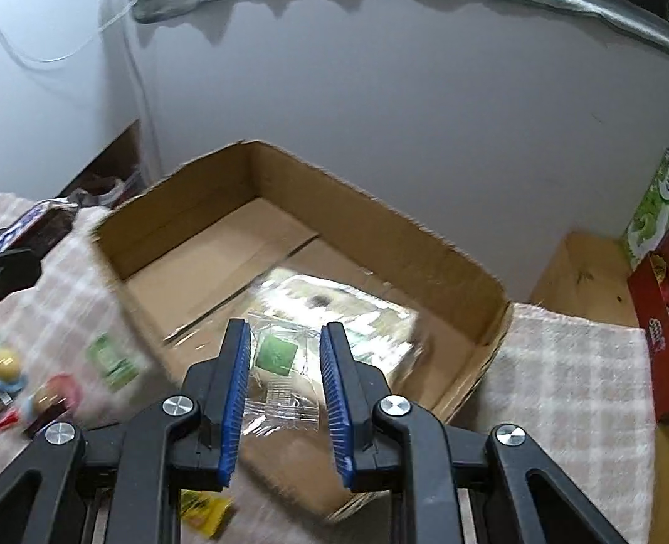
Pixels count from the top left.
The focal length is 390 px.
Comparing the checked tablecloth at <579, 371> with point <248, 505>, the object at greater depth is the checked tablecloth at <579, 371>.
Going straight from the green packet at <112, 362> to point <248, 505> covers 0.140 m.
The z-distance from the camera to the yellow packet at <203, 509> is 0.181 m.
The yellow-topped sweet at <2, 365> has a depth from the camera of 0.206 m.
The z-distance from the camera to the green packet at <112, 362> is 0.242 m.
When point <138, 7> and point <555, 194> are compared by distance to the camera, the closer is point <138, 7>.
The distance between the camera and point <552, 251> comes out to 0.752 m.
Subtracting the depth of point <527, 29> from that of point <108, 160> gives 0.330 m.
